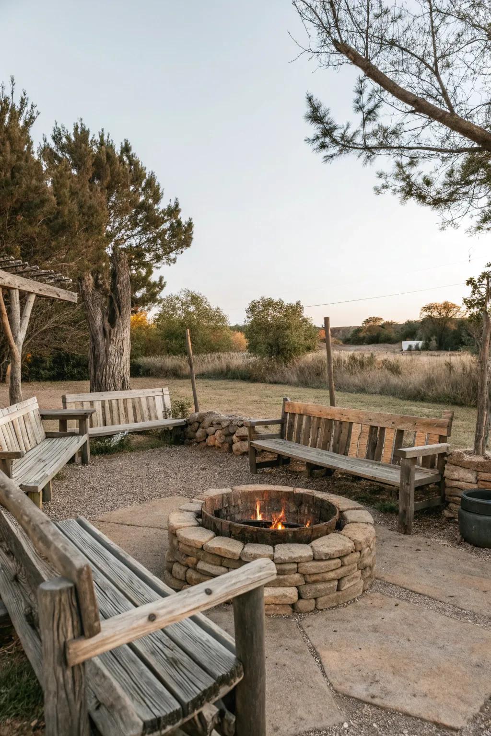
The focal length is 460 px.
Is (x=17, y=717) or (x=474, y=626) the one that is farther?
(x=474, y=626)

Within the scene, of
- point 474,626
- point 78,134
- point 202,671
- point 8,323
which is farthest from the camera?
point 78,134

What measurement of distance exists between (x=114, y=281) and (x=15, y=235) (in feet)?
6.78

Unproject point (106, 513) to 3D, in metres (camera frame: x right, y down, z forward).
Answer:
(-1.37, 1.43, 4.53)

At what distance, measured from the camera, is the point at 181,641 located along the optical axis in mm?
1702

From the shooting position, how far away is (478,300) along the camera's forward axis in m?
5.46

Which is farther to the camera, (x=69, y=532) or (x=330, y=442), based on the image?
(x=330, y=442)

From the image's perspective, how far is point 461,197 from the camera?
211 inches

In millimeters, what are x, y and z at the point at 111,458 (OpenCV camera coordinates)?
(-1972, 1337, 6762)

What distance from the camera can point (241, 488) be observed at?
12.3ft

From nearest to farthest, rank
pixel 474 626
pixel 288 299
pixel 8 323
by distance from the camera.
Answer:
pixel 474 626
pixel 8 323
pixel 288 299

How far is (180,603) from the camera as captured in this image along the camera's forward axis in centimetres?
138

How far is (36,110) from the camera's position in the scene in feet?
29.9

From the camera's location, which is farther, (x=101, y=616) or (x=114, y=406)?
(x=114, y=406)

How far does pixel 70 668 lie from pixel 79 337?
684 inches

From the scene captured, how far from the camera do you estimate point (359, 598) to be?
292 cm

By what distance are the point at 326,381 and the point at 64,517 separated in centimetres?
1166

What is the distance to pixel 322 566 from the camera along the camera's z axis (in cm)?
278

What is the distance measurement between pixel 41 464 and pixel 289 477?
288 centimetres

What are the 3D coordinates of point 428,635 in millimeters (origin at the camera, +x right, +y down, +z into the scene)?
(1002, 1461, 2512)

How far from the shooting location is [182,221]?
1247 centimetres

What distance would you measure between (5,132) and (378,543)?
29.9ft

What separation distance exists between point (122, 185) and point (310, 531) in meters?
9.78
